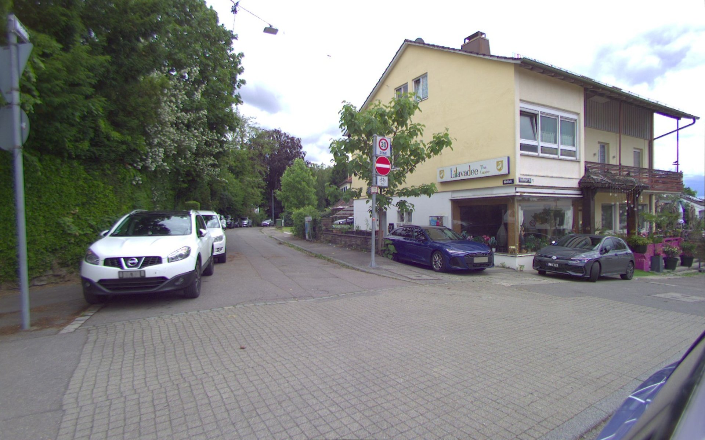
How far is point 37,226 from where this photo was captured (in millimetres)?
7358

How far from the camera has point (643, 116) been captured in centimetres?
2067

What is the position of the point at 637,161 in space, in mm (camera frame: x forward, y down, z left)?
(20363, -2936, -16181)

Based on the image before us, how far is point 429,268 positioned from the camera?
1228cm

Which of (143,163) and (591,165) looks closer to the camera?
(143,163)

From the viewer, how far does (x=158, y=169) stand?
1205 centimetres

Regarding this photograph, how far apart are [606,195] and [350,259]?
14757 mm

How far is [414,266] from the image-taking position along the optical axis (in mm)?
11910

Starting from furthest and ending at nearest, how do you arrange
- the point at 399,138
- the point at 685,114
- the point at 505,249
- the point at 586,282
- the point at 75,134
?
the point at 685,114, the point at 505,249, the point at 399,138, the point at 586,282, the point at 75,134

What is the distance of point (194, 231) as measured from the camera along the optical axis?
7.23 m

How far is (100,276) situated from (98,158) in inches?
178

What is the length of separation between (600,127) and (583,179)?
225 inches

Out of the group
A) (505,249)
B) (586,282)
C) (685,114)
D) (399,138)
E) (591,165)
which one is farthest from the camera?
(685,114)

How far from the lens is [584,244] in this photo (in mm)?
13239

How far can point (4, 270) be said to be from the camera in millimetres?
6925

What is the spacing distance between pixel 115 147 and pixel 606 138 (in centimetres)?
2151

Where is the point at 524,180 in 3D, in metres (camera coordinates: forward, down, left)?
(12.93, -1.19, -6.27)

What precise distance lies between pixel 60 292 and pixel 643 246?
2073 centimetres

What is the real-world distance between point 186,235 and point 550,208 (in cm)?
1525

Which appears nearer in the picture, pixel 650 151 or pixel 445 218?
pixel 445 218

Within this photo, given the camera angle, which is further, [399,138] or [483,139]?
[483,139]

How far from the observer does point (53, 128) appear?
7092 mm

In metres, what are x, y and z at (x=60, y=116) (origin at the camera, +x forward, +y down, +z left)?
(7.75, -2.04, 6.10)
